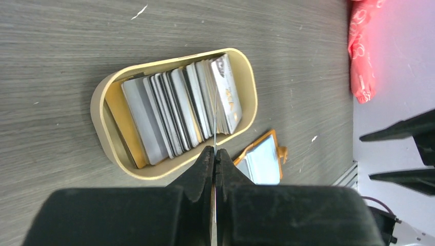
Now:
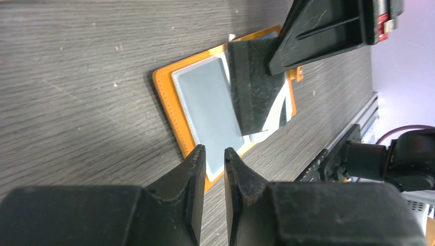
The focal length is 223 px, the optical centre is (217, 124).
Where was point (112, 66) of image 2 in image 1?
hidden
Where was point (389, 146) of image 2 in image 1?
hidden
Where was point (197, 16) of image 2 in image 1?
[234, 139]
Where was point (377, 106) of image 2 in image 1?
[357, 173]
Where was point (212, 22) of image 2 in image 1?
[241, 140]
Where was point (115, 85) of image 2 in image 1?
hidden
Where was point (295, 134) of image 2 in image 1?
hidden
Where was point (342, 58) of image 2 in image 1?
[326, 141]
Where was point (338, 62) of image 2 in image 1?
[322, 145]
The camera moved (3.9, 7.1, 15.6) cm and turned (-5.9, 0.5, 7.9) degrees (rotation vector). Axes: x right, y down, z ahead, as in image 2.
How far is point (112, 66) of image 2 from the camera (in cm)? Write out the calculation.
In image 1: hidden, so can't triangulate
Estimated depth ≈ 13.3 cm
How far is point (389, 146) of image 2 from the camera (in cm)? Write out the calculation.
In image 1: hidden, so can't triangulate
Estimated depth ≈ 36.7 cm
